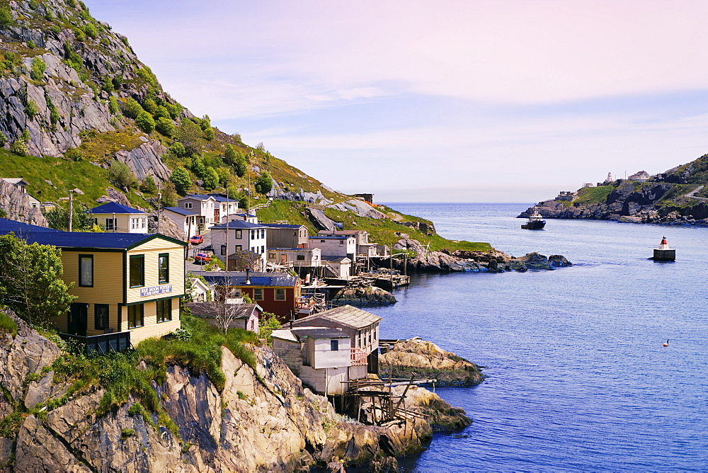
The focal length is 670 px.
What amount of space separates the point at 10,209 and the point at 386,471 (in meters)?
54.1

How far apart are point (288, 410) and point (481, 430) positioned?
1487 centimetres

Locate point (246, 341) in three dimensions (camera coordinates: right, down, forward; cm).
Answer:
(-643, 630, 3991)

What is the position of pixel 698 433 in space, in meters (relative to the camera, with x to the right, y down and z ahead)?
(23.54, 13.48, 45.50)

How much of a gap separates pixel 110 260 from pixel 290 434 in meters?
13.4

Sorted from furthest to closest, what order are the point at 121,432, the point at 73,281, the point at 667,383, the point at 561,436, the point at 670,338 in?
the point at 670,338, the point at 667,383, the point at 561,436, the point at 73,281, the point at 121,432

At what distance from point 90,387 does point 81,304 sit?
6326 millimetres

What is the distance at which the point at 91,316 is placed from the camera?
34.8m

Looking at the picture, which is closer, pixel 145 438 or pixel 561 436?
pixel 145 438

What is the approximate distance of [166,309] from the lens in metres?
37.6

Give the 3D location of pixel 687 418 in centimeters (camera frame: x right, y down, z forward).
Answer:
(2423, 1318, 4831)

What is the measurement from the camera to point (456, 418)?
45.2 metres

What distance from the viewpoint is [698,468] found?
3984cm

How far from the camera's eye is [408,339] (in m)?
66.8

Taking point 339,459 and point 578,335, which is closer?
point 339,459

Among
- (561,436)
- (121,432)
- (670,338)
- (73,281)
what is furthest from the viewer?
(670,338)

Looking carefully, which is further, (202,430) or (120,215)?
(120,215)

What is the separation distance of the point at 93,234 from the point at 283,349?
44.4 feet

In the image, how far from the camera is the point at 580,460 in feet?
133

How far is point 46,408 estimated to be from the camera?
2920 cm

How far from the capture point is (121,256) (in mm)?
34375

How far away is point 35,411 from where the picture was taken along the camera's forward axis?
29.0 metres

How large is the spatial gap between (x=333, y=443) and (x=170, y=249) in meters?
14.5
